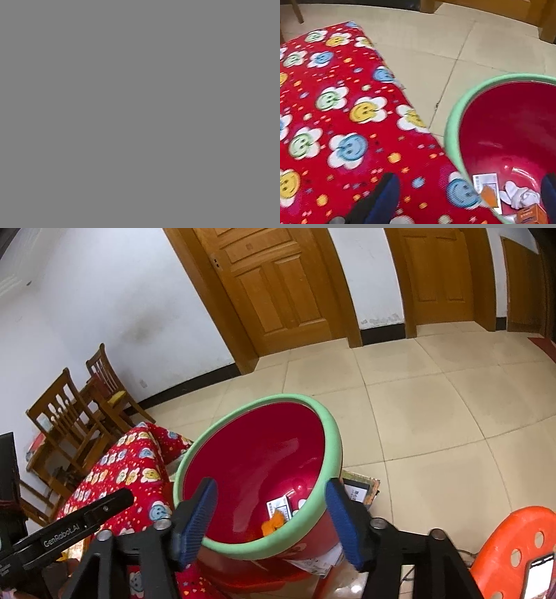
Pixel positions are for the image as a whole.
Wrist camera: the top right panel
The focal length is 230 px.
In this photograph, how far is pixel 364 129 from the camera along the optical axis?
8.38 inches

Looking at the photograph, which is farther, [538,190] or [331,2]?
[331,2]

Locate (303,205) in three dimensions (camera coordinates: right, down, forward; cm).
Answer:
(-10.2, 7.6, 16.5)

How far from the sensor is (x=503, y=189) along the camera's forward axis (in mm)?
428

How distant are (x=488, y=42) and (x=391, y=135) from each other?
127.8cm

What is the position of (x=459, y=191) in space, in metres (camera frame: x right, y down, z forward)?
(0.031, 0.063, 0.172)

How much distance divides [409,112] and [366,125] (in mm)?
45

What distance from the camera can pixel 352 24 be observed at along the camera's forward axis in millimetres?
358

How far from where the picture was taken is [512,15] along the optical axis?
152.5cm

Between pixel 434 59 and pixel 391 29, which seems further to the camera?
pixel 391 29

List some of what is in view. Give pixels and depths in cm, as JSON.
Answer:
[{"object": "white card", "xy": [485, 180], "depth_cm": 42.8}, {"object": "crumpled white tissue", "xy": [520, 196], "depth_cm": 39.7}, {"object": "red flowered tablecloth", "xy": [327, 101], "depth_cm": 24.1}, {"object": "orange box", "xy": [531, 219], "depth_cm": 33.4}]

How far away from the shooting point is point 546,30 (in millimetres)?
1300

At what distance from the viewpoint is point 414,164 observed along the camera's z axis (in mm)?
187

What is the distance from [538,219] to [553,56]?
1.265 meters

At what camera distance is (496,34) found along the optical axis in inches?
54.48

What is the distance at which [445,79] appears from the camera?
109.8 centimetres

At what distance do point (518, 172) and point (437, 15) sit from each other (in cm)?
136.8

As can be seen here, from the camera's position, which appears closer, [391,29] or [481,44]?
[481,44]
